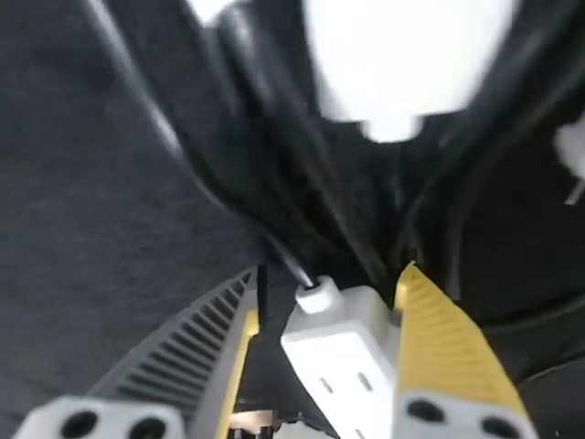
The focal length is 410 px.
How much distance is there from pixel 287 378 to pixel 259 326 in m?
0.068

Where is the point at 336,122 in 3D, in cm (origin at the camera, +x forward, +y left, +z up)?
(9.2, -1.2, 2.0)

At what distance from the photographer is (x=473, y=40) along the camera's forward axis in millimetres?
64

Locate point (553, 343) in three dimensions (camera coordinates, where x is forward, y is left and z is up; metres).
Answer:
(0.149, -0.097, -0.046)

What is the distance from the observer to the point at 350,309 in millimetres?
105

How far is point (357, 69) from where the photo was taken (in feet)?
0.230

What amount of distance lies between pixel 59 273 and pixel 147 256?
30 millimetres

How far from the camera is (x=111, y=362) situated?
0.166 meters

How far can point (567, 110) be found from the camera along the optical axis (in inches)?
3.48

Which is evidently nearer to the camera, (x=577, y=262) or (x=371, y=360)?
(x=371, y=360)

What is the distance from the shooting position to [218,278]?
0.425 feet

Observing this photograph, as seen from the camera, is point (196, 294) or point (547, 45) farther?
point (196, 294)

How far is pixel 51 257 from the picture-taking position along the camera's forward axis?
4.95 inches

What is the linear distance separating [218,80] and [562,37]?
0.067 m

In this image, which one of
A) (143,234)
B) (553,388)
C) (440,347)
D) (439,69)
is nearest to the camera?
(439,69)

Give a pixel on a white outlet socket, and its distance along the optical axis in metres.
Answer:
(344,367), 0.105 metres

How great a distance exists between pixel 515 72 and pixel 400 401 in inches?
2.65

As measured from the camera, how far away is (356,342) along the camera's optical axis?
3.87 inches
